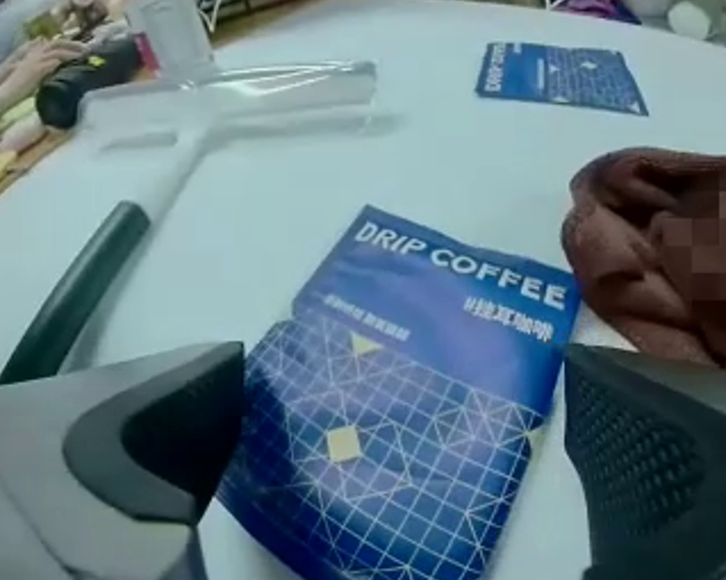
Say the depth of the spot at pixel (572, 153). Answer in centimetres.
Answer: 18.5 cm.
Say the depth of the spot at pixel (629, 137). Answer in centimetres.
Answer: 18.5 cm.
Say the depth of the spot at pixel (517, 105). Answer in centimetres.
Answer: 21.7 cm.
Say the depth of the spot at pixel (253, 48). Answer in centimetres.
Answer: 34.6 cm.
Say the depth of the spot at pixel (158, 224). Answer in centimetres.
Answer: 20.2 cm.
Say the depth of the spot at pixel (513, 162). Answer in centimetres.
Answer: 18.8 cm.
